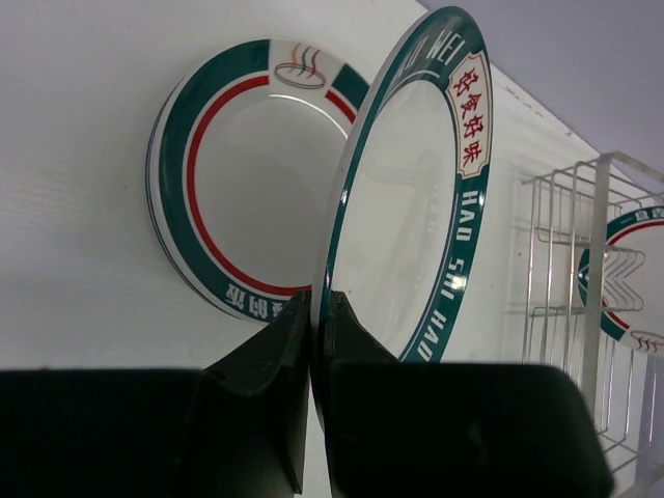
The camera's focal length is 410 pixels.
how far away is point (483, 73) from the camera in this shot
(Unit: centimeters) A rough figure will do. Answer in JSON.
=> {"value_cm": 22}
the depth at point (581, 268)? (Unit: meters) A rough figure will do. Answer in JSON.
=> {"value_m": 0.59}
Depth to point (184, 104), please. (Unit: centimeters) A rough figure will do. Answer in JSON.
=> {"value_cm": 24}
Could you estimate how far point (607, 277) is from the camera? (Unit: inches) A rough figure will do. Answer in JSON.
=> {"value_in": 21}
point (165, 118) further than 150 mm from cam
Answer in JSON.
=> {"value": true}
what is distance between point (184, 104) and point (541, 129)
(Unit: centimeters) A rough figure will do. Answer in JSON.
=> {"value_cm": 47}
